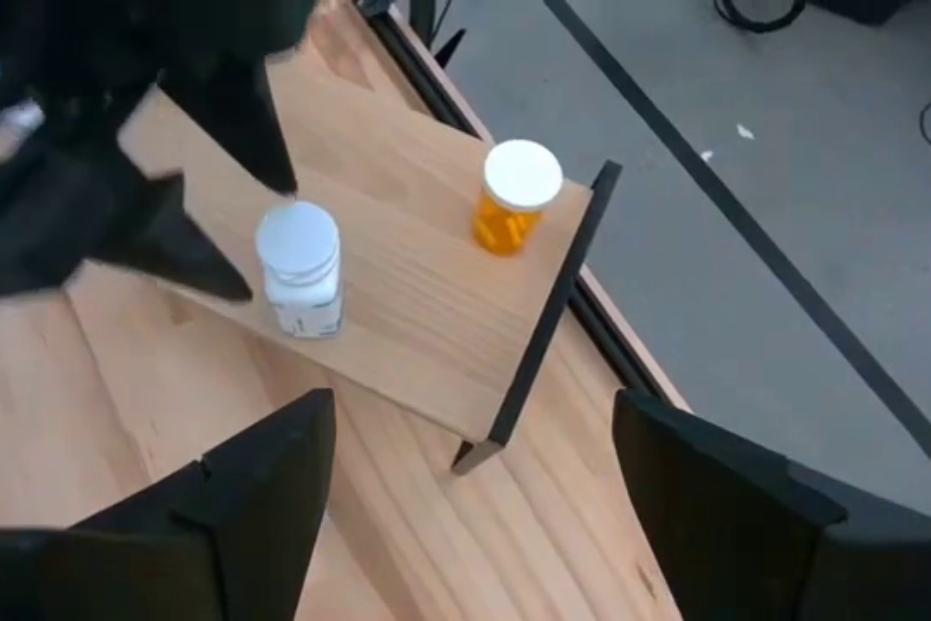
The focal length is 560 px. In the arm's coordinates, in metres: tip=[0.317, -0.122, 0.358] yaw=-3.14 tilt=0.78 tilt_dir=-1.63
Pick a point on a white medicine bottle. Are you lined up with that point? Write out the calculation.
White medicine bottle: pixel (297, 232)
Spot straight below the gripper: (410, 522)
Error right in the picture ≈ -0.066 m
Error up in the picture ≈ 0.117 m
Picture right, in the arm's axes = (cos(yaw), sin(yaw)) = (cos(-3.14), sin(-3.14)) = (-1.000, -0.002)
Picture up, in the arm's axes = (-sin(yaw), cos(yaw)) = (0.002, -1.000)
Move = error right × picture right + error up × picture up = -0.066 × (-1.000, -0.002) + 0.117 × (0.002, -1.000) = (0.066, -0.117) m
Target = tip + move = (0.317, -0.122) + (0.066, -0.117) = (0.383, -0.239) m
Distance to move = √(0.066² + (-0.117)²) = 0.134 m
Lined up (within 0.02 m)? 0.134 ≥ 0.02, so no
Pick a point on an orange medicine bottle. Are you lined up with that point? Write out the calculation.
Orange medicine bottle: pixel (523, 171)
Spot straight below the gripper: (410, 522)
Error right in the picture ≈ 0.051 m
Error up in the picture ≈ 0.174 m
Picture right, in the arm's axes = (cos(yaw), sin(yaw)) = (cos(-3.14), sin(-3.14)) = (-1.000, -0.002)
Picture up, in the arm's axes = (-sin(yaw), cos(yaw)) = (0.002, -1.000)
Move = error right × picture right + error up × picture up = 0.051 × (-1.000, -0.002) + 0.174 × (0.002, -1.000) = (-0.051, -0.174) m
Target = tip + move = (0.317, -0.122) + (-0.051, -0.174) = (0.266, -0.296) m
Distance to move = √((-0.051)² + (-0.174)²) = 0.181 m
Lined up (within 0.02 m)? 0.181 ≥ 0.02, so no
